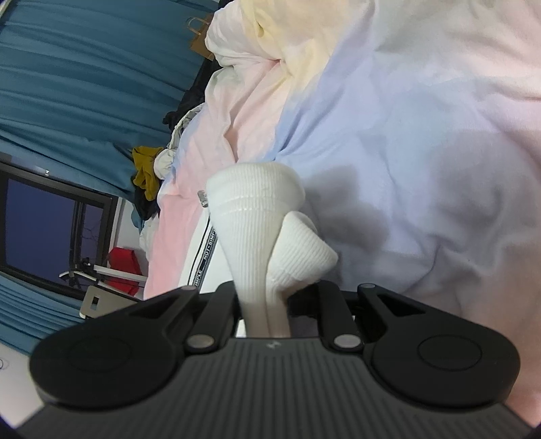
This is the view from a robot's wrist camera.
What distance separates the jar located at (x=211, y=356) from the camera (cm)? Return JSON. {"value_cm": null}
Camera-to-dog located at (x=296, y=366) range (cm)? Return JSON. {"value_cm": null}
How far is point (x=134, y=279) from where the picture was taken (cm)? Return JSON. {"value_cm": 132.8}
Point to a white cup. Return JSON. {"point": null}
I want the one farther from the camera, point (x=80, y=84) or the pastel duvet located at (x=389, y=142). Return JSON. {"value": "point (x=80, y=84)"}
